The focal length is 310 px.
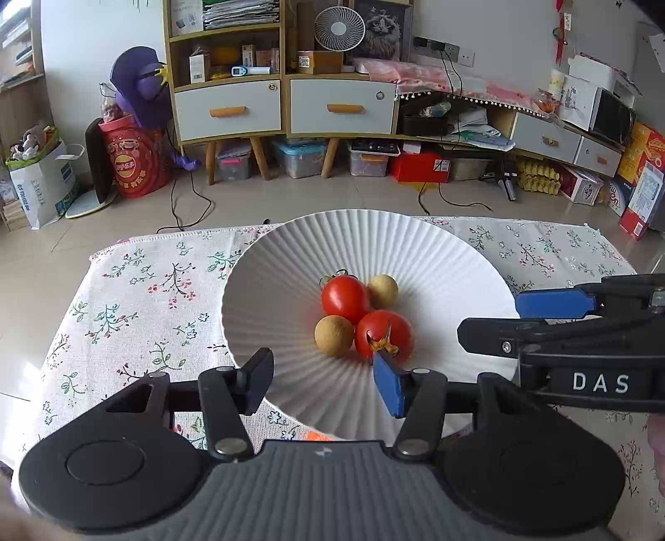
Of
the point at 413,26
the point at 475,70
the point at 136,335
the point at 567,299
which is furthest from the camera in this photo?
the point at 475,70

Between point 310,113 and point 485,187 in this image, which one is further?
point 485,187

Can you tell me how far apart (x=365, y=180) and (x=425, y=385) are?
1136 millimetres

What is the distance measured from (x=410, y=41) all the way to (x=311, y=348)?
132.8 centimetres

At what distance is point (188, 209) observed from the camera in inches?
38.19

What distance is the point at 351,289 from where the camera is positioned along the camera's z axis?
210 mm

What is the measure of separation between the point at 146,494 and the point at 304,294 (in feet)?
0.654

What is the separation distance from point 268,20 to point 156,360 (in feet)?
3.233

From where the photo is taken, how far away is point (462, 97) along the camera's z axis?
0.901 metres

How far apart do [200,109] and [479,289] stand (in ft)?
3.302

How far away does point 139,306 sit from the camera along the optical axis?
0.243 m

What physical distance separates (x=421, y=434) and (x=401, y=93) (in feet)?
3.604

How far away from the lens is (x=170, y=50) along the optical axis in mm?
693

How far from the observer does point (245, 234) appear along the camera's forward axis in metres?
0.312

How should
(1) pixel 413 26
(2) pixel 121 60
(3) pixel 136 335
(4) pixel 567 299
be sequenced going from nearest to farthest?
(4) pixel 567 299
(3) pixel 136 335
(2) pixel 121 60
(1) pixel 413 26

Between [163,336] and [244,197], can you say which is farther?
[244,197]

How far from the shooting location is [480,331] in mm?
141

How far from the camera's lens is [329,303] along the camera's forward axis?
21.0cm

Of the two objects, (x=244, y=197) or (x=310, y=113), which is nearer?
(x=310, y=113)

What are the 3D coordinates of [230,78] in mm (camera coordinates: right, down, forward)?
(-297, -658, 800)

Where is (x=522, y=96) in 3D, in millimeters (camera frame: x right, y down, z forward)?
(851, -803, 932)

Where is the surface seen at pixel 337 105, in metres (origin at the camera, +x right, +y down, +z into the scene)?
(0.047, -0.596, 0.909)

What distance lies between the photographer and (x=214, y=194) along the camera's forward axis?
103.6 cm
